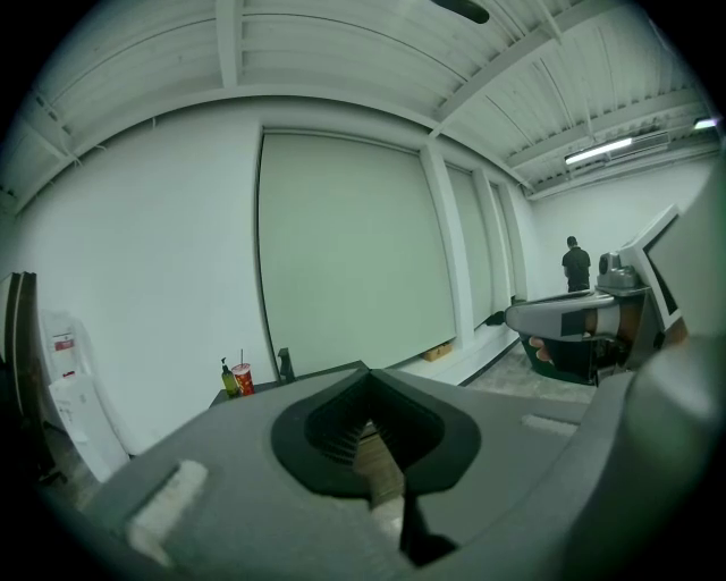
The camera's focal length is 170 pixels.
Question: How far off is the point at (x=251, y=323) from the point at (x=442, y=205)?
[A] 0.4 metres
[B] 0.8 metres
[C] 1.8 metres
Answer: C

Question: What is the Euclidean distance between the point at (x=345, y=137) and the point at (x=323, y=261)?
[A] 0.7 metres
[B] 1.1 metres
[C] 0.4 metres
Answer: B

Question: how far away is the point at (x=439, y=225) from the camera in this shot
[A] 0.3 metres
[B] 0.6 metres
[C] 0.9 metres
[D] 1.5 metres
Answer: D

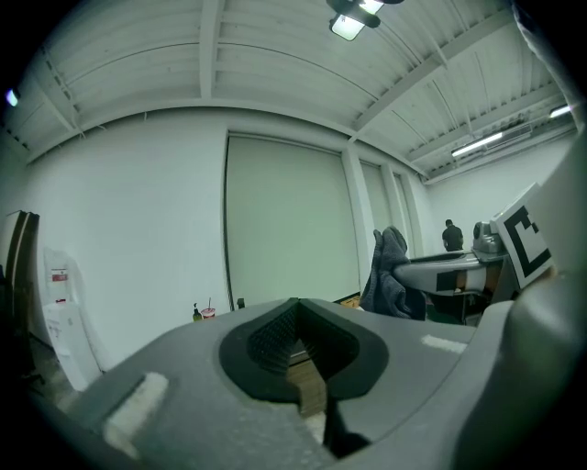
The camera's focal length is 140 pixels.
Question: How far off is the point at (x=408, y=269) from the point at (x=191, y=307)?
[A] 2.0 metres
[B] 5.1 metres
[C] 1.2 metres
[D] 3.1 metres
Answer: C

Question: What is the Euclidean distance between the point at (x=408, y=236) and the point at (x=252, y=224)?
[A] 1.7 metres
[B] 2.8 metres
Answer: B

Question: how far away is the point at (x=252, y=224) from the camera in this shot
[A] 1.2 metres
[B] 1.9 metres
[C] 4.9 metres
[D] 3.1 metres
Answer: A

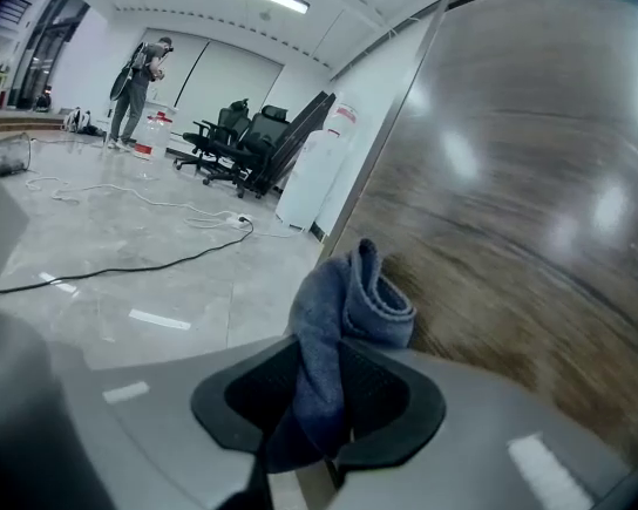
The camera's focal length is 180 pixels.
Question: How far off is the point at (x=276, y=198) from the point at (x=332, y=197)?
[A] 1.3 metres
[B] 0.7 metres
[C] 0.3 metres
[D] 2.6 metres
Answer: A

Question: how far away is the point at (x=332, y=197) from the camera in this shot
[A] 1.4 metres
[B] 2.1 metres
[C] 4.6 metres
[D] 3.1 metres
Answer: A

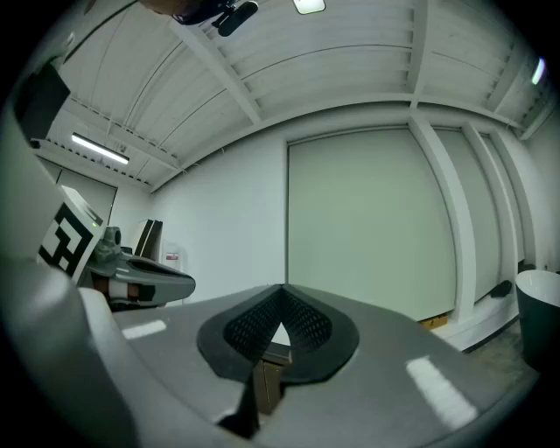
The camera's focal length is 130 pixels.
Question: How far off is the point at (x=332, y=191) from the point at (x=218, y=108)?
[A] 1.7 metres
[B] 3.5 metres
[C] 0.4 metres
[D] 0.8 metres
Answer: A

Question: how far away is the point at (x=394, y=249) from the camera in this shot
[A] 0.9 metres
[B] 1.9 metres
[C] 8.0 metres
[D] 3.9 metres
Answer: A

